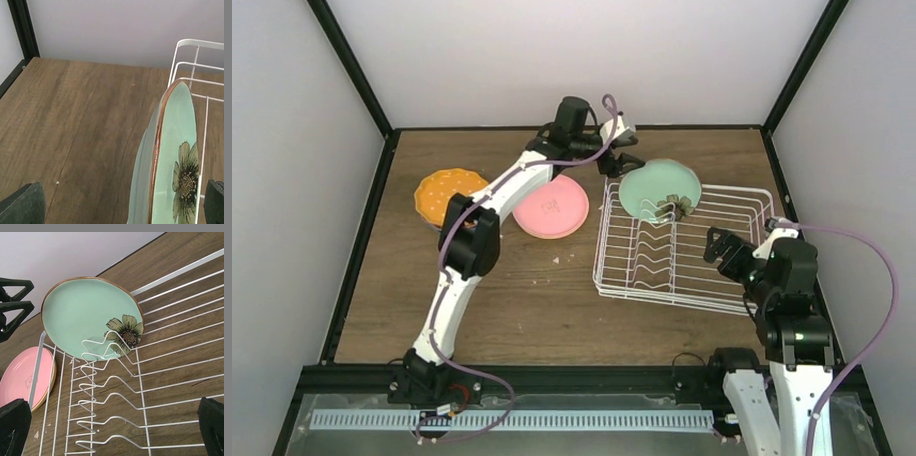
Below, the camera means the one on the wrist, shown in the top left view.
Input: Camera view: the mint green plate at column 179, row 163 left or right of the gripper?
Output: right
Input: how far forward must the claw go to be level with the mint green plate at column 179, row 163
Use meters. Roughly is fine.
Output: 0.13 m
